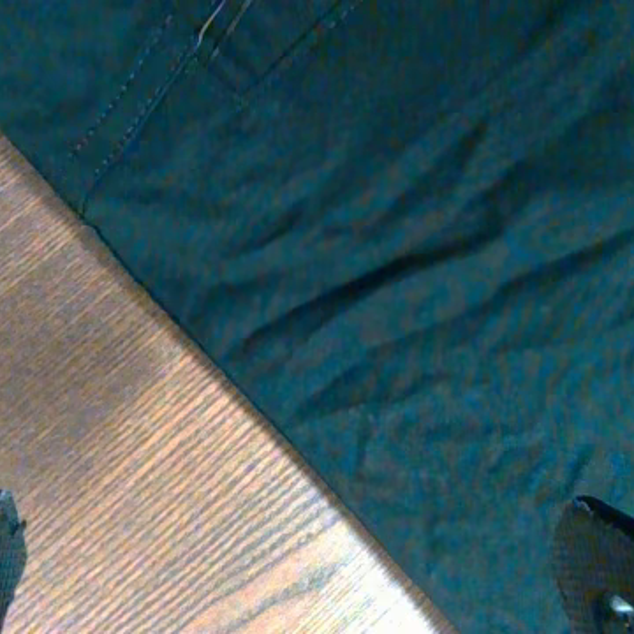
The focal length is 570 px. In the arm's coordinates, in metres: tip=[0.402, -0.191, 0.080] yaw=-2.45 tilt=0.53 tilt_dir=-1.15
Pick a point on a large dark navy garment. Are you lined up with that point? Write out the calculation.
Large dark navy garment: pixel (478, 213)
Spot straight below the gripper: (244, 445)
Gap right in the picture: about 0.084 m
Gap up in the picture: about 0.081 m
Picture right, in the arm's axes = (cos(yaw), sin(yaw)) = (cos(-2.45), sin(-2.45)) = (-0.770, -0.638)
Picture up, in the arm's axes = (-sin(yaw), cos(yaw)) = (0.638, -0.770)
Move = gap right * picture right + gap up * picture up = 0.084 * (-0.770, -0.638) + 0.081 * (0.638, -0.770) = (-0.013, -0.116) m
Goal = tip + move = (0.402, -0.191) + (-0.013, -0.116) = (0.389, -0.307) m
Distance to move = sqrt((-0.013)^2 + (-0.116)^2) = 0.117 m
Lined up (within 0.02 m)? 0.117 >= 0.02, so no
